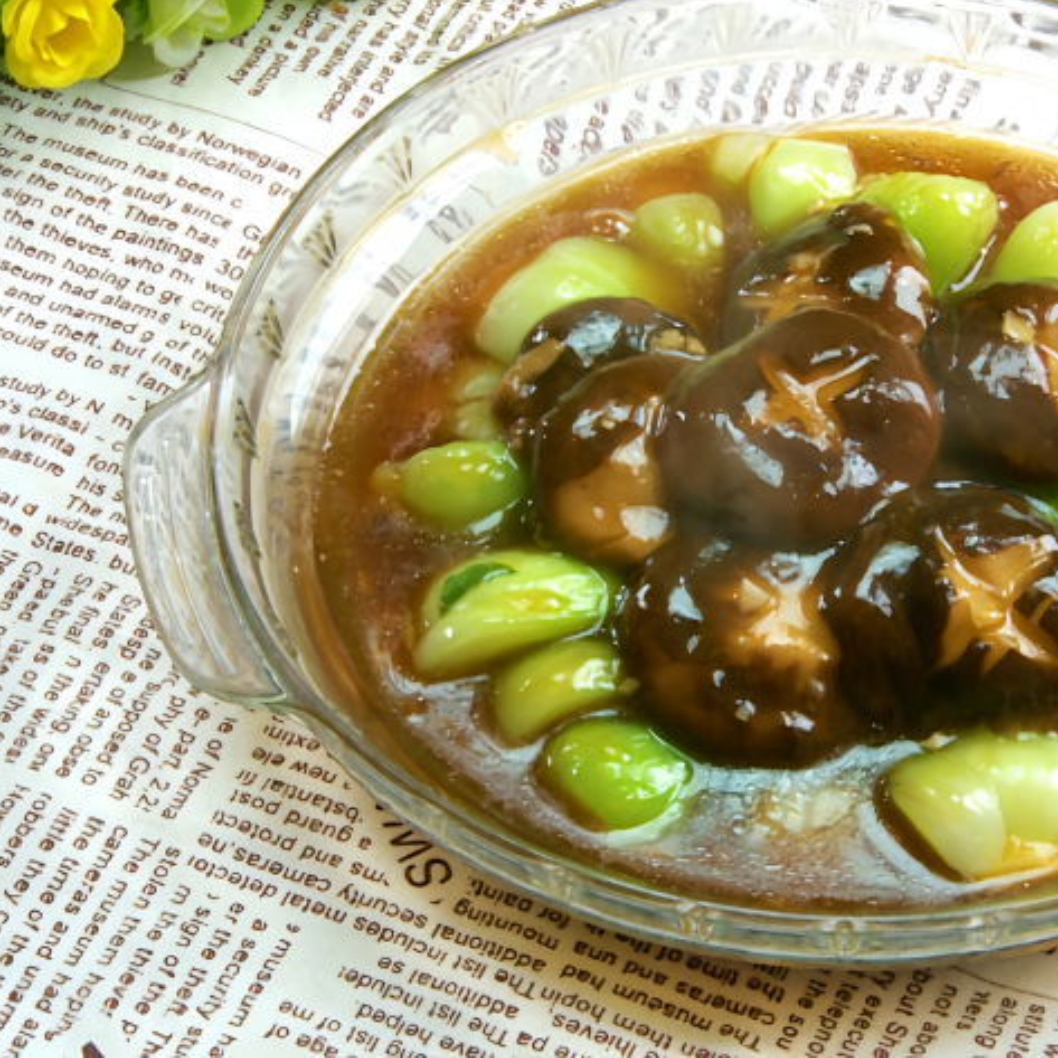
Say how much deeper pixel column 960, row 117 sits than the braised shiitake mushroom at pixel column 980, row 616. The additional distance from the camera to pixel column 960, row 117, beyond the braised shiitake mushroom at pixel column 980, row 616, is 11.8 cm.
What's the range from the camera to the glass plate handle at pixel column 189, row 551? Along the camera's viewing axis, the glass plate handle at pixel column 189, row 551 is 45.5 cm out.
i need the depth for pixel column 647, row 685 Relative to the camera, pixel column 647, row 685 sits at a depth of 43.7 cm.
